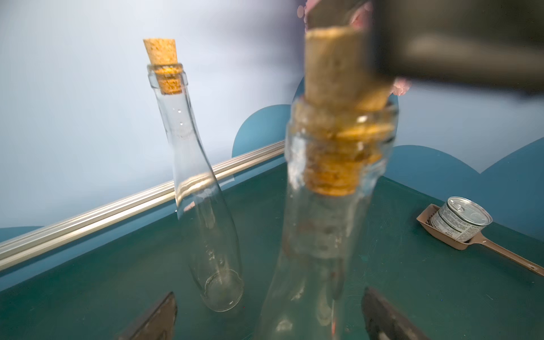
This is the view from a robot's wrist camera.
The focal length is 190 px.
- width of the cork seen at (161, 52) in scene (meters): 0.018
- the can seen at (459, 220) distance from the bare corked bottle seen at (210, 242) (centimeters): 48.9
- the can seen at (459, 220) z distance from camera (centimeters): 38.7
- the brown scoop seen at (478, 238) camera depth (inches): 15.9
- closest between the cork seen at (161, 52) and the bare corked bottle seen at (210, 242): cork
